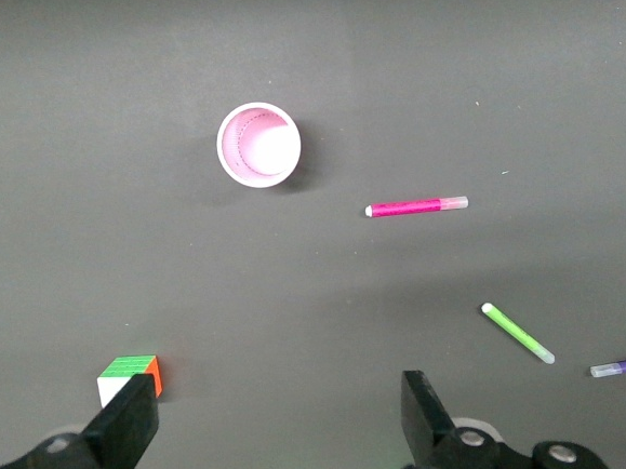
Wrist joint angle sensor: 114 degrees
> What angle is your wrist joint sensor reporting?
114 degrees.
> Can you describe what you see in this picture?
A grey surface holds a pink cup, a few coloured markers and a multicoloured puzzle cube, with two black gripper fingers at the bottom edge.
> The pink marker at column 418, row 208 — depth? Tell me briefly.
554 millimeters from the camera.
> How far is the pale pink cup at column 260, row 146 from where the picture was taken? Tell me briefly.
Roughly 544 millimeters from the viewpoint.
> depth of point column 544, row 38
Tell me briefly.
Depth: 513 millimeters.
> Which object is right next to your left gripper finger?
The multicoloured puzzle cube.
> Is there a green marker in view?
Yes, there is a green marker.
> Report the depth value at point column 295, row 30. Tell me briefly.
515 millimeters, roughly.
